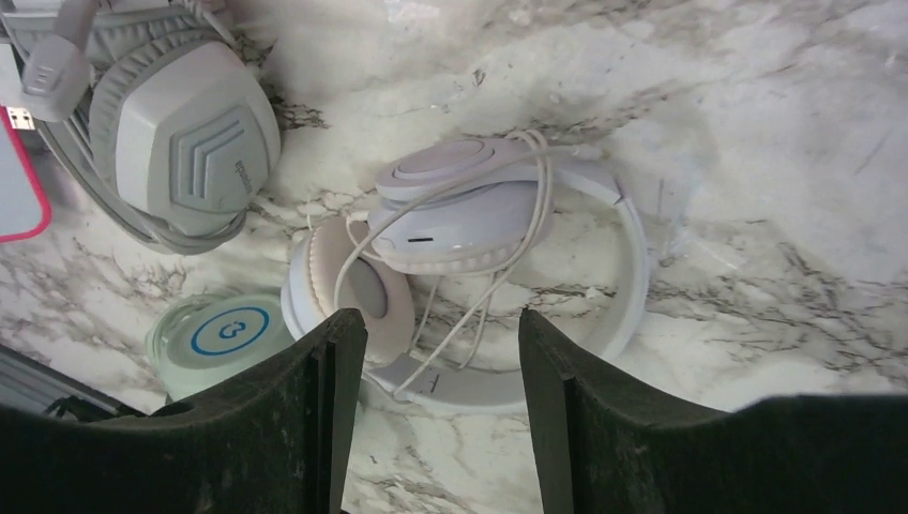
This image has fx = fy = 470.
To line the gripper up with the white headset @ (458, 218), it needs to move 0.006m right.
To be level with the white headset @ (458, 218), the gripper must still advance 0.057m.
